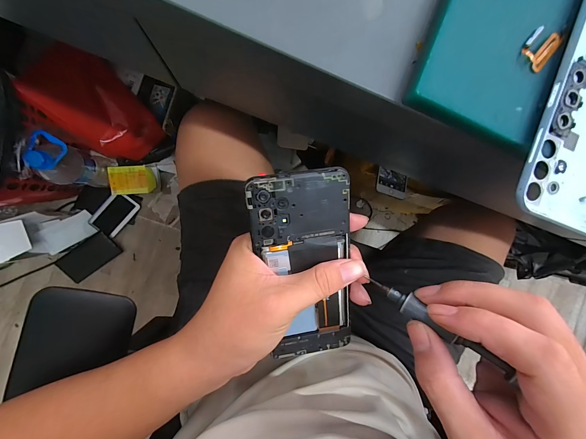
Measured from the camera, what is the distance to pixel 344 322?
0.753 feet

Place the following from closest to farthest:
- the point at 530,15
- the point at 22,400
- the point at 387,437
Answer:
the point at 530,15
the point at 22,400
the point at 387,437

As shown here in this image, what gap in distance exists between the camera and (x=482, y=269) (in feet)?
1.459

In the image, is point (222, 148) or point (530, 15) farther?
point (222, 148)

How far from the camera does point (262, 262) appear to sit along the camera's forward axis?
19.4 cm

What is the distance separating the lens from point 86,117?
620 mm

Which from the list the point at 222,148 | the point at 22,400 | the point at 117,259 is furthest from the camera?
the point at 117,259

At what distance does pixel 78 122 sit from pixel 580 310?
5.890 ft

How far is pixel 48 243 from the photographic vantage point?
0.769 metres

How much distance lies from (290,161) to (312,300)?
1.594 ft

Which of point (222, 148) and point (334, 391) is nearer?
point (334, 391)

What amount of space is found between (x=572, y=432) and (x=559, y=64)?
19.1 centimetres

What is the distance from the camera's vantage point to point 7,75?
492 mm

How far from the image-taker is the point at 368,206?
0.922 meters

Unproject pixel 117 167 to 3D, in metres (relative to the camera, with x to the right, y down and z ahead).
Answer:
(-0.465, -0.137, 0.708)

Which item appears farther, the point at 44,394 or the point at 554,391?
the point at 44,394

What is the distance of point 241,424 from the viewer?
0.220m

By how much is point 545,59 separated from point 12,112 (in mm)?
727

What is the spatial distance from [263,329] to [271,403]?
0.428 feet

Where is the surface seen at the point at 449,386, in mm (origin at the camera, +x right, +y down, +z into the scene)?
(90, 96, 153)

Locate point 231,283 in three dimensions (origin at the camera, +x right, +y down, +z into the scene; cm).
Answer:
(-4.3, 4.5, 18.5)

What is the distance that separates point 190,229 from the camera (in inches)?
15.64

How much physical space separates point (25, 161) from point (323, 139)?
581mm
